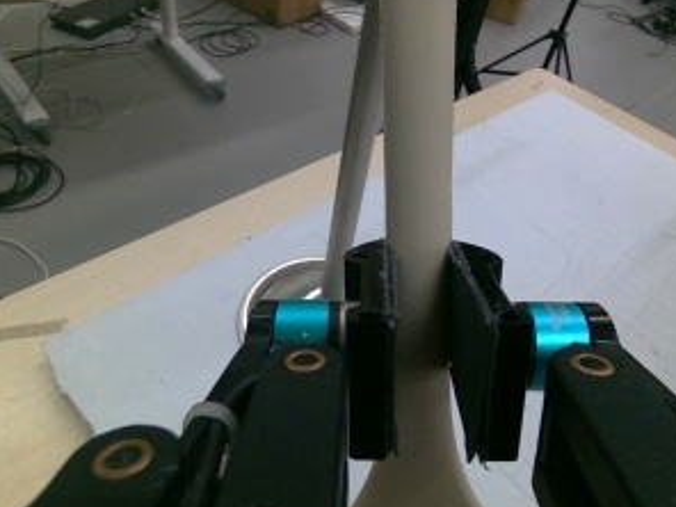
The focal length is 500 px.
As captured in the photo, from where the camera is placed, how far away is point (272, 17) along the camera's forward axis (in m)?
2.287

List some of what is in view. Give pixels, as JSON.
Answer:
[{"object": "wooden spoon", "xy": [419, 215]}]

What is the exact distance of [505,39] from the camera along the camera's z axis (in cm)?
259.2

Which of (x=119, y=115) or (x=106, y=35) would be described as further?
(x=106, y=35)

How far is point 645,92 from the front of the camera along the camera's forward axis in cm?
240.5

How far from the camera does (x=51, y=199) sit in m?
1.405

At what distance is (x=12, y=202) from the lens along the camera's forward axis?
1.367 meters

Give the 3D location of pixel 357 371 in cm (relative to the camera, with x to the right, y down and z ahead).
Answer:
(0.3, 1.8, 7.7)

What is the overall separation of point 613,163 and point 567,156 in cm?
7.1

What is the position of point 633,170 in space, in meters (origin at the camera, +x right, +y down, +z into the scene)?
(0.414, -0.117, 0.665)

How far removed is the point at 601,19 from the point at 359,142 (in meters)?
3.510

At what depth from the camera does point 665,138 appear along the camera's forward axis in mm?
751

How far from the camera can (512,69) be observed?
2245mm

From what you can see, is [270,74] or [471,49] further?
[270,74]

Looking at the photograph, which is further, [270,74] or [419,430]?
[270,74]

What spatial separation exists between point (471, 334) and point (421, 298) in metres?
0.018

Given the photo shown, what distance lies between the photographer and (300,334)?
0.083 meters

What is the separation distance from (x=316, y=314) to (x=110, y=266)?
0.420m
